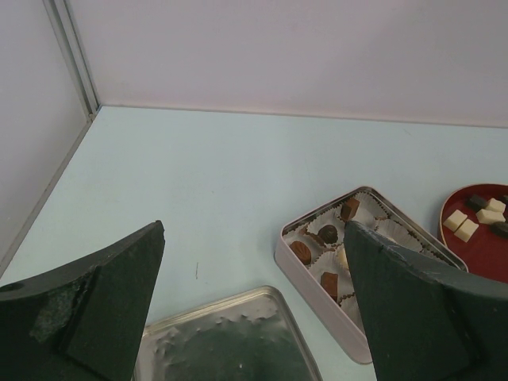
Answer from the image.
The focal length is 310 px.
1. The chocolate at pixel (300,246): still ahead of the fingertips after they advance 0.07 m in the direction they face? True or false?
True
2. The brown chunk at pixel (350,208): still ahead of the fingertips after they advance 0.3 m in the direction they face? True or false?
False
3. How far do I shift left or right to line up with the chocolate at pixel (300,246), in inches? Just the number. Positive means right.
2.5
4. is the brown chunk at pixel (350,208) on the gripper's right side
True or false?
True
